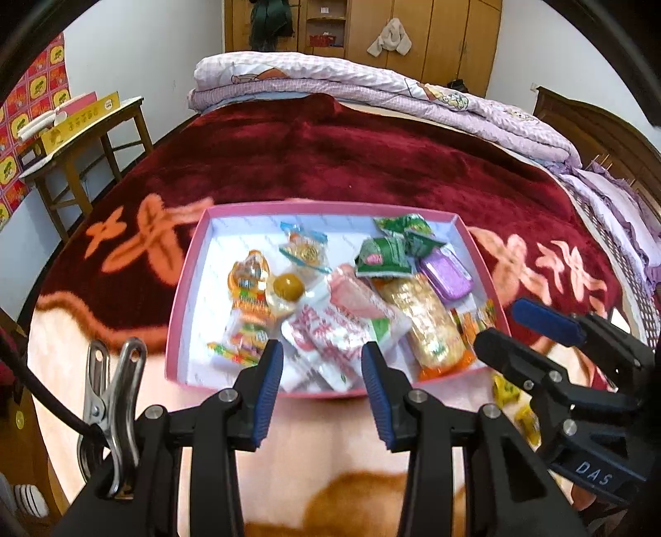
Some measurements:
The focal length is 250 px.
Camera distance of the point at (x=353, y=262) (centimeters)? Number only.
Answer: 24.0
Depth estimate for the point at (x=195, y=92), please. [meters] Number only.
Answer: 0.687
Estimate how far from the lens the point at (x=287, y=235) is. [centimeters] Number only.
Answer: 25.0
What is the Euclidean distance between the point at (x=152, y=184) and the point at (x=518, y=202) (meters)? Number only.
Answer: 0.690
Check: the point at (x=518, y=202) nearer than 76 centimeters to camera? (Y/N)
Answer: Y
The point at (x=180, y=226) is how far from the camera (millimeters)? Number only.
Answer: 252
